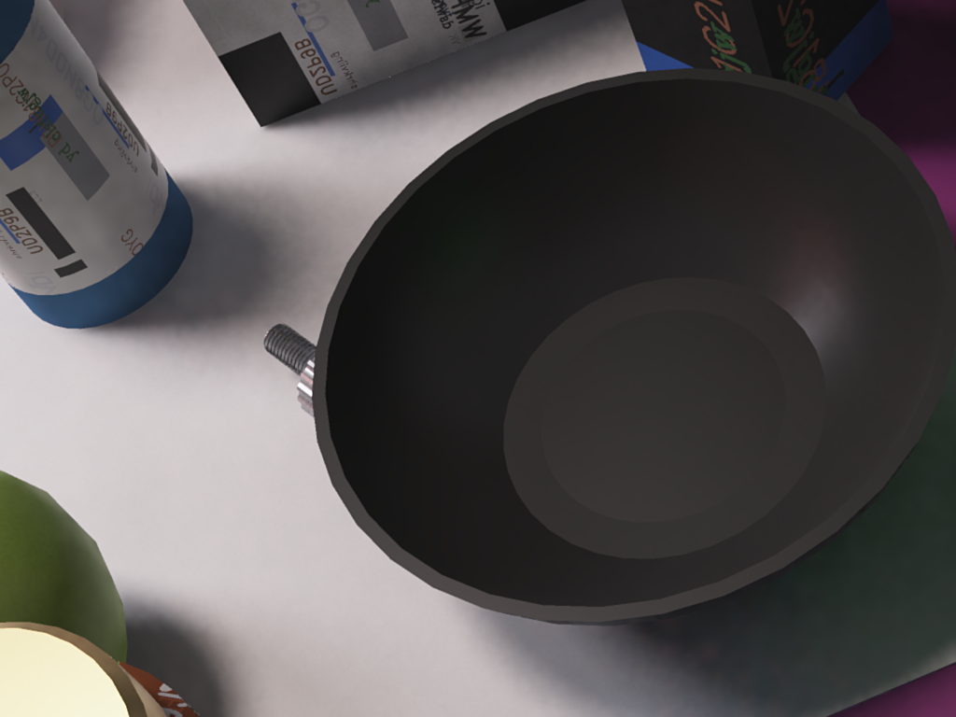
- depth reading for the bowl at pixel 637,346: 41.6 centimetres.
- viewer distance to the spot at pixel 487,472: 40.6 centimetres.
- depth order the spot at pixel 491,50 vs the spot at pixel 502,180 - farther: The spot at pixel 491,50.
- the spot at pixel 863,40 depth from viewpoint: 43.7 centimetres.
